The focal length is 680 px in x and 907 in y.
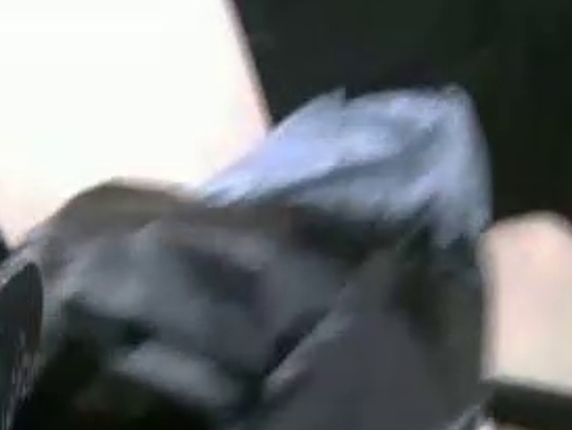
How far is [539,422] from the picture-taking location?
0.610m

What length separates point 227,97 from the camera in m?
0.543

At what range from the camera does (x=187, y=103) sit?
565 millimetres

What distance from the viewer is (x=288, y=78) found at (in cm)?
42.3

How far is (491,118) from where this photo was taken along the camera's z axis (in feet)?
1.453

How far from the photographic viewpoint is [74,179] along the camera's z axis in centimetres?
69.3

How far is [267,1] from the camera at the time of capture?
394 millimetres
